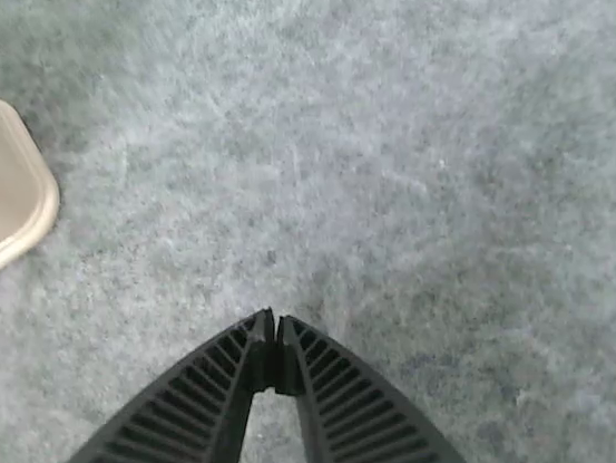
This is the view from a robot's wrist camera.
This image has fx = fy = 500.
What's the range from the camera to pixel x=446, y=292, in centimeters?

Its depth is about 14.4cm.

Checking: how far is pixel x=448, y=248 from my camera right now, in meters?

It's 0.149m away.

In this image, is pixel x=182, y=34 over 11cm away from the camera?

Yes

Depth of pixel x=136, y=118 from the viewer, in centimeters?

Depth: 18.3cm.

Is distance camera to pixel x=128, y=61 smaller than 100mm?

No

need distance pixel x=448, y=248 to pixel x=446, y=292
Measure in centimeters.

Estimated: 1.4cm.

